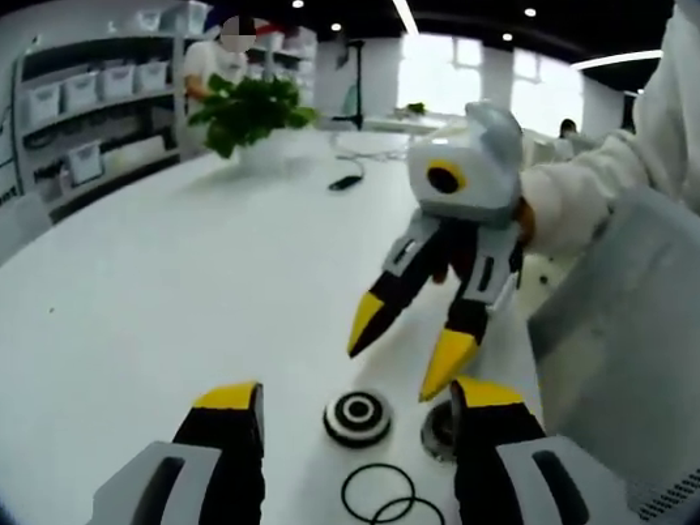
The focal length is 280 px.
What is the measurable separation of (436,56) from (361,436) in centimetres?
554.5

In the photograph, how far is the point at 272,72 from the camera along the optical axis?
2.81 meters

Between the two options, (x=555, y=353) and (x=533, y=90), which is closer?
(x=555, y=353)

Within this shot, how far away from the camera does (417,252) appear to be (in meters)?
0.21

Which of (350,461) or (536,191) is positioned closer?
(350,461)

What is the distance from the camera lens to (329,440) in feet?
0.52

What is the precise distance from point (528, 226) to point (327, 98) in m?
5.40

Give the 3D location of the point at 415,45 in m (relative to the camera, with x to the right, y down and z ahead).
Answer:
(1.196, -3.971, 3.839)

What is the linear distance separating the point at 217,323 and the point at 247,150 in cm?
57.9

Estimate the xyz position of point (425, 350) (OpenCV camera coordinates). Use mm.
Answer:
(65, 77, 228)

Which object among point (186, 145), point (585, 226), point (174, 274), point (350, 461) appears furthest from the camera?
point (186, 145)

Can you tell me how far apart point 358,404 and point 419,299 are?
14.9 centimetres

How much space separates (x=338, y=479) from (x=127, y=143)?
115.13 inches

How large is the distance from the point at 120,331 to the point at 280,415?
0.687 feet

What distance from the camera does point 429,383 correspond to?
150 millimetres

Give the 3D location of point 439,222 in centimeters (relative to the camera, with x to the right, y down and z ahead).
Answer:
(7.0, -3.1, 20.9)

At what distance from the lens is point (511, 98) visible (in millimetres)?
3770

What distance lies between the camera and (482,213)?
0.17 m

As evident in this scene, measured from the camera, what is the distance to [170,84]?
5.375 ft

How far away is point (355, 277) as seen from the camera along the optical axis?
12.63 inches

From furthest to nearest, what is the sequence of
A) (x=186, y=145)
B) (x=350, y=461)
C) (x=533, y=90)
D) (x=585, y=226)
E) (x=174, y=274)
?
(x=533, y=90)
(x=186, y=145)
(x=174, y=274)
(x=585, y=226)
(x=350, y=461)

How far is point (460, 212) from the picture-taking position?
0.19 m

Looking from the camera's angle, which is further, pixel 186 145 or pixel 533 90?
pixel 533 90
